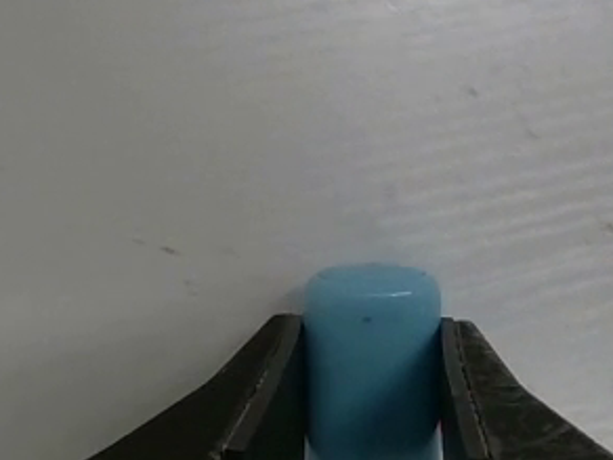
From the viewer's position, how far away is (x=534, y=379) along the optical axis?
16.4 cm

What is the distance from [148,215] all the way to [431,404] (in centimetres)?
6.6

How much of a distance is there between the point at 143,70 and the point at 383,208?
0.053 metres

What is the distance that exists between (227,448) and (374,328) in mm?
52

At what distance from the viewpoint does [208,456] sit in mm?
86

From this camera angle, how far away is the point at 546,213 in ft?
0.527

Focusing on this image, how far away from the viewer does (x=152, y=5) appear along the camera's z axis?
160 mm

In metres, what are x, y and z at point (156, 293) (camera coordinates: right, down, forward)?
(-0.029, 0.012, 0.165)

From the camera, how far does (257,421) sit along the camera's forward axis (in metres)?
0.097

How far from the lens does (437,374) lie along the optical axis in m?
0.137

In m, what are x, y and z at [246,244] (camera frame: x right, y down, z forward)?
(-0.011, 0.003, 0.163)

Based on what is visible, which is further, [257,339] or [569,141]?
[569,141]

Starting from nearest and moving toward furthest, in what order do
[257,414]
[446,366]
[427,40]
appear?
[257,414], [446,366], [427,40]

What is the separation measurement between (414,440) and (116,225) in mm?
71

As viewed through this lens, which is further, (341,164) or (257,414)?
(341,164)

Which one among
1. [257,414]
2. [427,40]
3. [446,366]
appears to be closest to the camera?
[257,414]

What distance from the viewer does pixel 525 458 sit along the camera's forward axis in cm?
8.1

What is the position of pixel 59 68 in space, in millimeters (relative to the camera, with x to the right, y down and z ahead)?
(-46, -30, 161)

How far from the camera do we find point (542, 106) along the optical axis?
159mm

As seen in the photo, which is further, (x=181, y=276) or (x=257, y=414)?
(x=181, y=276)

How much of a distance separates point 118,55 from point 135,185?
25mm

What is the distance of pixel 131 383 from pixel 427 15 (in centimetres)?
9.2

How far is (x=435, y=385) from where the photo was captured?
138 millimetres
